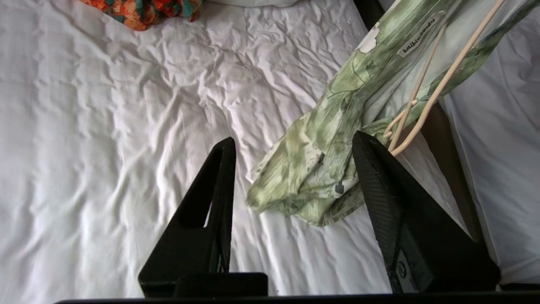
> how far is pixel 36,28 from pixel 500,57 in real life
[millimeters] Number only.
1508
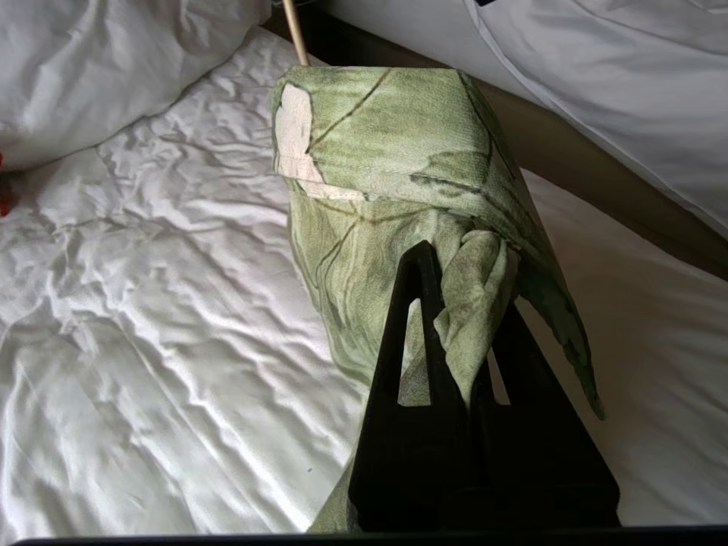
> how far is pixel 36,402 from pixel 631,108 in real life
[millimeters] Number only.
1174
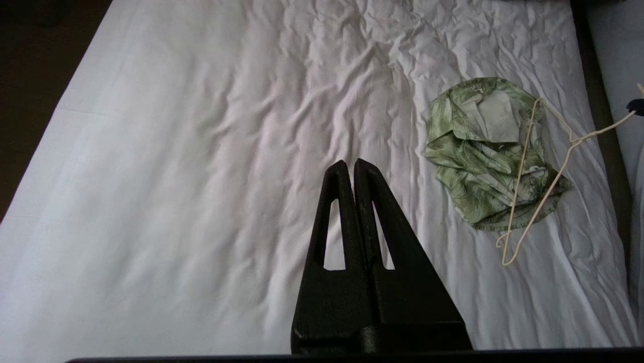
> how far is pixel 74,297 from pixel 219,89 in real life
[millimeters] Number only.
364
